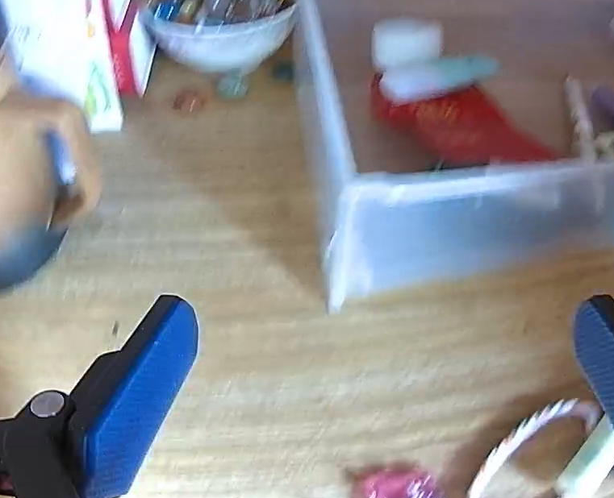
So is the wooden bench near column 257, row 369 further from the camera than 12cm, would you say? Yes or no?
yes
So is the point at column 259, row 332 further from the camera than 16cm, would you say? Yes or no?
yes
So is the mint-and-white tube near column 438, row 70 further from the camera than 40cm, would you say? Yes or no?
no
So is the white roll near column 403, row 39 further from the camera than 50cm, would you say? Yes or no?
no
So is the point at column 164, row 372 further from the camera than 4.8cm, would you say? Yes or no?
yes
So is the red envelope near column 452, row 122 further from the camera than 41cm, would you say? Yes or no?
no
